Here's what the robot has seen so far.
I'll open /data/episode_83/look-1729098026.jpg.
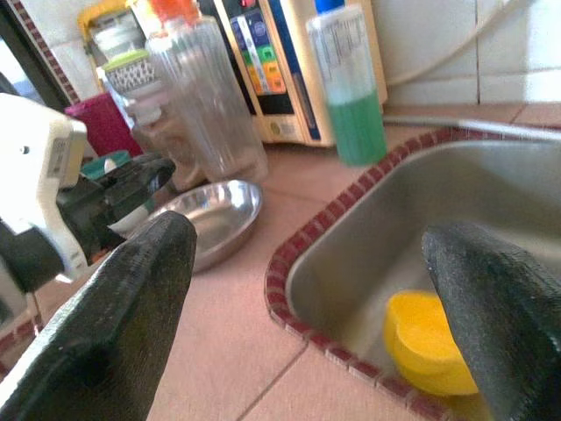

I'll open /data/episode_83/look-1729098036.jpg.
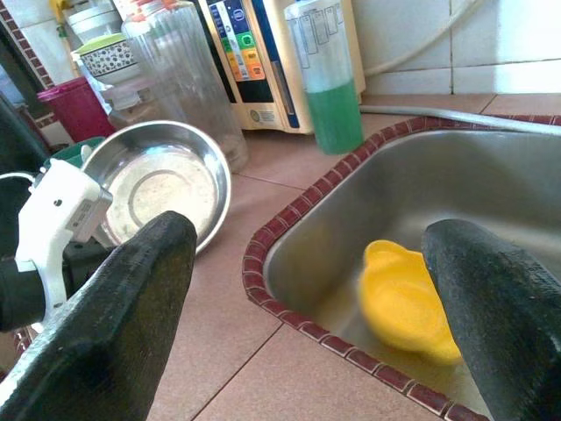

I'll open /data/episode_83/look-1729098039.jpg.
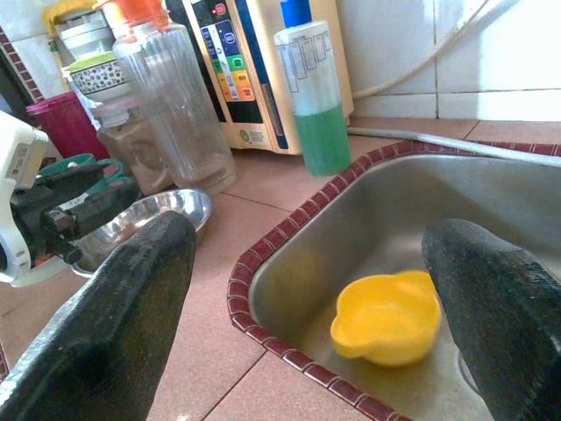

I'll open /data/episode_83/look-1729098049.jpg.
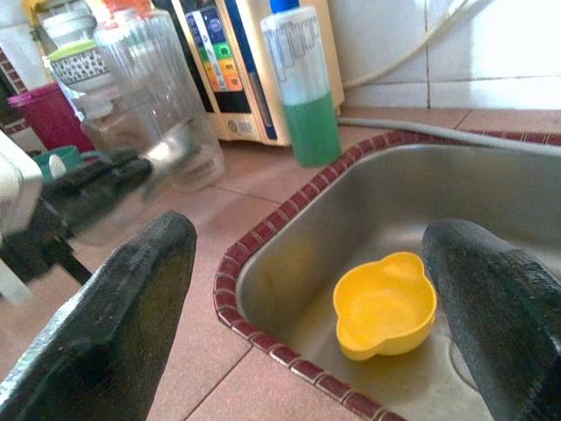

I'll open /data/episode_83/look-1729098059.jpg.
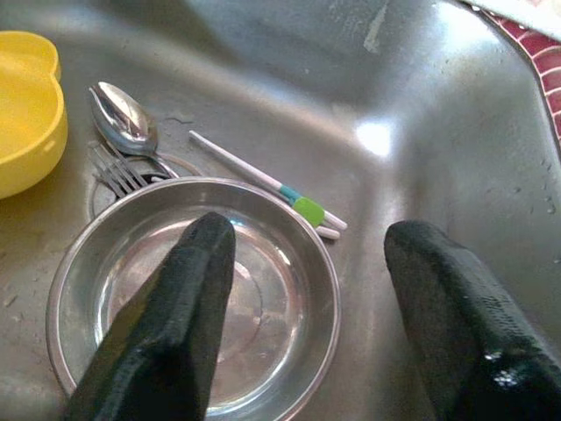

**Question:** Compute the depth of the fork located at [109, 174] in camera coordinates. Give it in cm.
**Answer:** Measured from the camera, the fork located at [109, 174] is 25.6 centimeters away.

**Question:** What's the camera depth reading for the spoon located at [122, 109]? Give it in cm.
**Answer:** Along the camera's viewing axis, the spoon located at [122, 109] is 27.9 centimeters out.

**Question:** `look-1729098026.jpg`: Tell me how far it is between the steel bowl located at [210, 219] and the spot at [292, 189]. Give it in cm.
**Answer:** The steel bowl located at [210, 219] and the spot at [292, 189] are 10.7 centimeters apart.

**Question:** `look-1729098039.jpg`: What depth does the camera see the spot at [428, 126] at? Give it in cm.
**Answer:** The spot at [428, 126] lies at roughly 48.5 centimeters from the camera.

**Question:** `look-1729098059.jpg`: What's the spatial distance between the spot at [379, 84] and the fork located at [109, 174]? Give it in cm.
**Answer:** The real-world distance between the spot at [379, 84] and the fork located at [109, 174] is approximately 22.0 centimeters.

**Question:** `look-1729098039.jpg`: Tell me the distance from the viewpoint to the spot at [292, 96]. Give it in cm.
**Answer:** The depth of the spot at [292, 96] is 40.1 centimeters.

